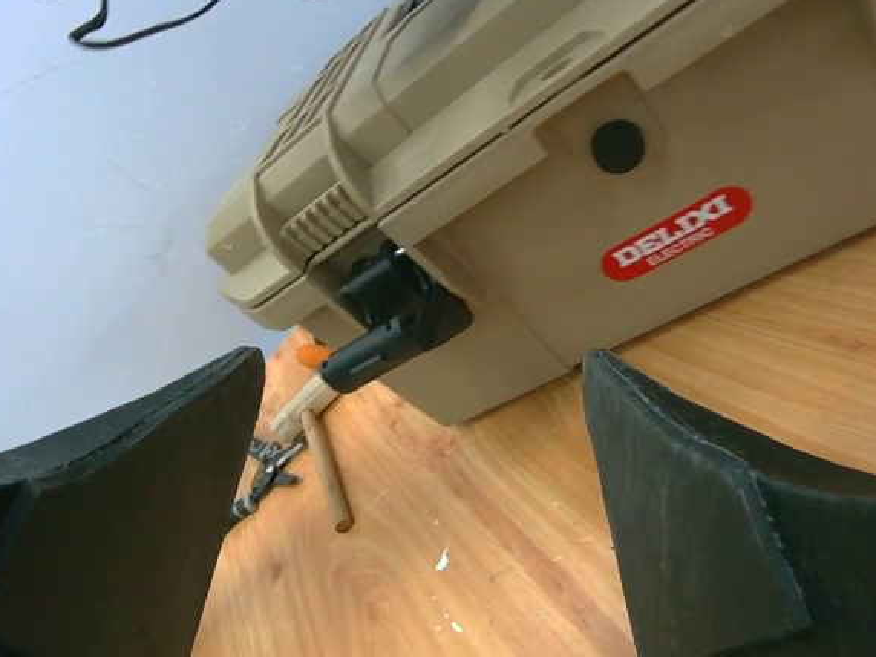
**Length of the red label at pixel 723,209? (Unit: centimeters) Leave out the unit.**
7.8

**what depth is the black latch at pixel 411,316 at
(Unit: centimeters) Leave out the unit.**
27.1

